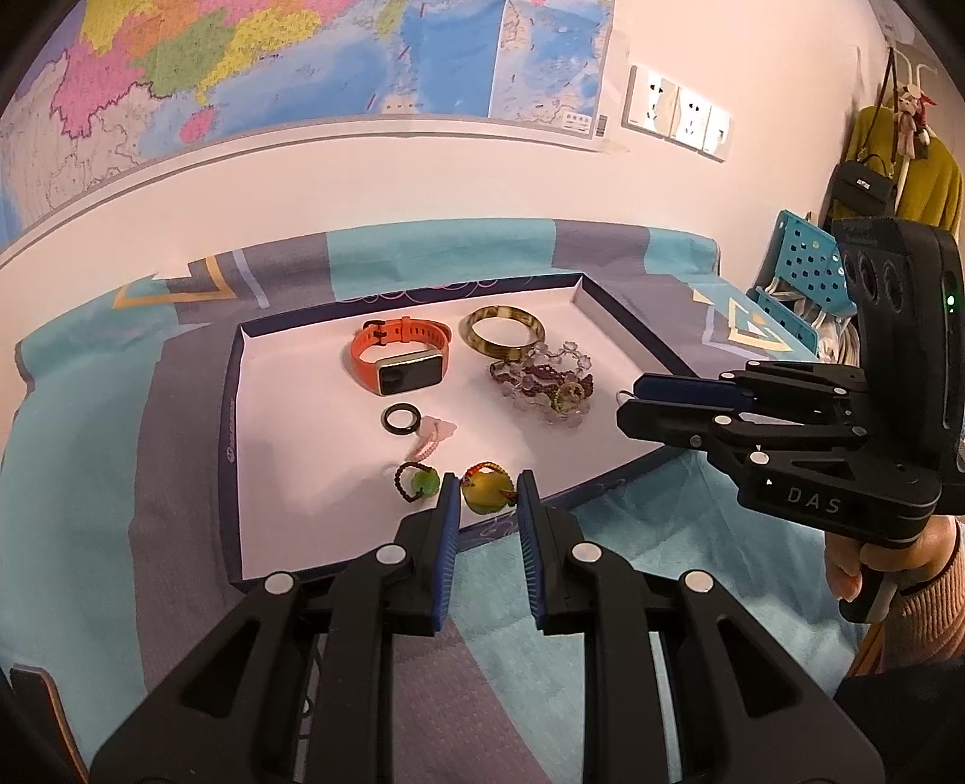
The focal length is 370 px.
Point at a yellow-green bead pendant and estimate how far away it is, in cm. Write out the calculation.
Position in the image: (486, 498)
Edges: (478, 463), (496, 513)
Span in pixels = sqrt((496 - 478)^2 + (513 - 463)^2) = 53 px
Real span ≈ 1.9 cm
Depth = focal length * real span / span in pixels = 370 * 1.9 / 53 = 13.3 cm
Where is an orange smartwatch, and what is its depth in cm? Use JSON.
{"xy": [401, 359], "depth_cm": 21.9}
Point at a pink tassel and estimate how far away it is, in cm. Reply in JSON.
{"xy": [432, 438], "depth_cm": 20.2}
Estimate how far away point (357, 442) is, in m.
0.202
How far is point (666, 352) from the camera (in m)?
0.264
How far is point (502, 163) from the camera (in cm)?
34.3
